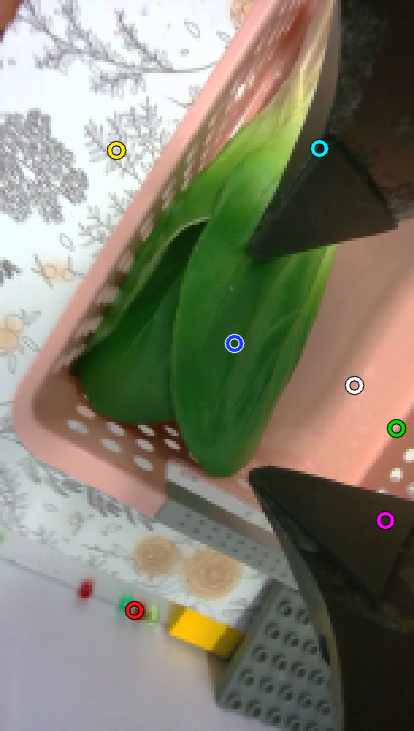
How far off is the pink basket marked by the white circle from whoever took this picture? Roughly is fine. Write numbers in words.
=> Twenty-three centimetres
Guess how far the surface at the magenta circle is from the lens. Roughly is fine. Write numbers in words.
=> Ten centimetres
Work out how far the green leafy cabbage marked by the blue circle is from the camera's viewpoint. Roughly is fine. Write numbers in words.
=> Fourteen centimetres
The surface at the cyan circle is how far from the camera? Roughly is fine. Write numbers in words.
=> Eight centimetres
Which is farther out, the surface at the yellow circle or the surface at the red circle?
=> The surface at the red circle
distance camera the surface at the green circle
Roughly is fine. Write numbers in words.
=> Twenty-four centimetres
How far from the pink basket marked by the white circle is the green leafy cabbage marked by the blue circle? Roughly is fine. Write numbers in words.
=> Twelve centimetres
